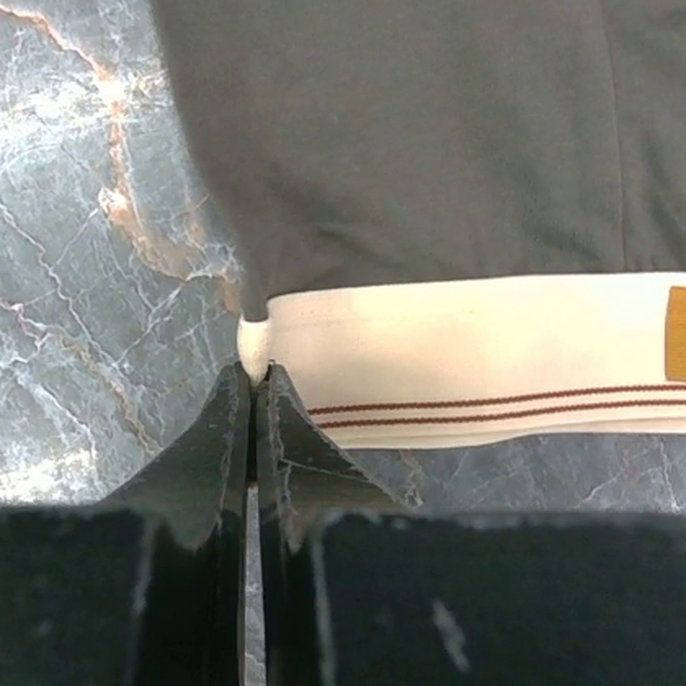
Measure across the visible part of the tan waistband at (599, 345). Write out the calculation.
Real size ≈ 3.9 cm
Opposite edges: (596, 274), (604, 432)
Size in the image = √((604 − 596)² + (432 − 274)²) = 158 px
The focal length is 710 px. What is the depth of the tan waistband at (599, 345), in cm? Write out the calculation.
Distance = focal length × real size / size in the image = 710 × 3.9 / 158 = 17.5 cm
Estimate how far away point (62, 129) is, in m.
0.16
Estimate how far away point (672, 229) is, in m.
0.17
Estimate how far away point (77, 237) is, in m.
0.16
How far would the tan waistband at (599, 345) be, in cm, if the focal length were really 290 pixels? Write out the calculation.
Distance = focal length × real size / size in the image = 290 × 3.9 / 158 = 7.2 cm
